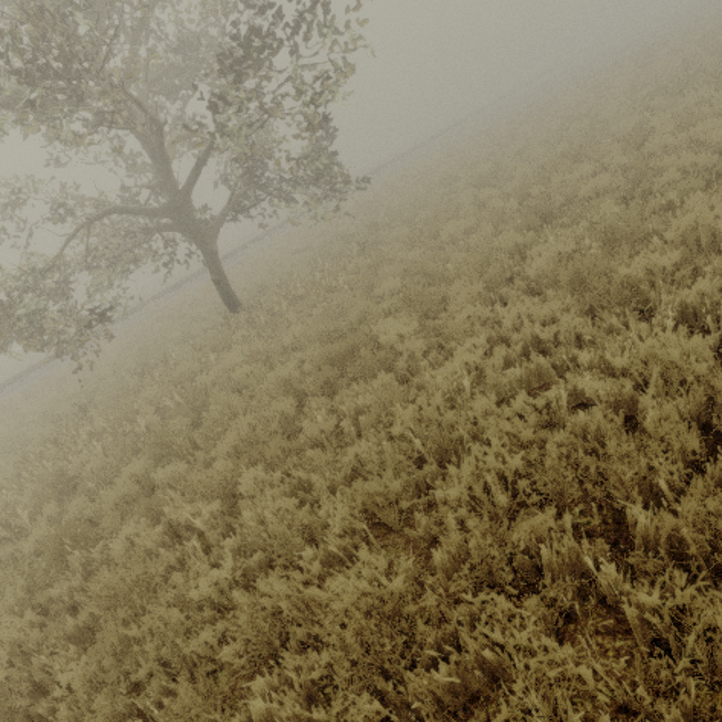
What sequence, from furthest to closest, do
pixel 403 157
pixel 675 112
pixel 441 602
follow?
pixel 403 157 > pixel 675 112 > pixel 441 602

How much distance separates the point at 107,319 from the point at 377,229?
8823mm

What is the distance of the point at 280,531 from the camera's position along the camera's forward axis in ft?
14.4

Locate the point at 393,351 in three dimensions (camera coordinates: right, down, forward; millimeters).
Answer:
(471, -121, 7237)

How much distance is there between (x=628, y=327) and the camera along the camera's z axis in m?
5.38

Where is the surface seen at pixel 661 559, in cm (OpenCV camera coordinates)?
(190, 126, 302)

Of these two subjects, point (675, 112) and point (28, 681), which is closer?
point (28, 681)

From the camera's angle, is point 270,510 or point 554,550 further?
point 270,510

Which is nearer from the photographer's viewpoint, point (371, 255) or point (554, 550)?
point (554, 550)

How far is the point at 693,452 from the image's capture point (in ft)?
11.9

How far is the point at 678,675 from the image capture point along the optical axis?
2.48m

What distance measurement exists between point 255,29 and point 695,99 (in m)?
10.2

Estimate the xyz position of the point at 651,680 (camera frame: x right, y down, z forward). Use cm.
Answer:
(155, 172, 253)

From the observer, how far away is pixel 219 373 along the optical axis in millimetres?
9958

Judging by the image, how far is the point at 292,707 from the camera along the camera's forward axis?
291cm

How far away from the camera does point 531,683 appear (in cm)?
258

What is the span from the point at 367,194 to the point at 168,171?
17852 mm

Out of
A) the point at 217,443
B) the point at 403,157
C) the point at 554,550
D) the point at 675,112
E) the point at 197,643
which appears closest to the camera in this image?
the point at 554,550
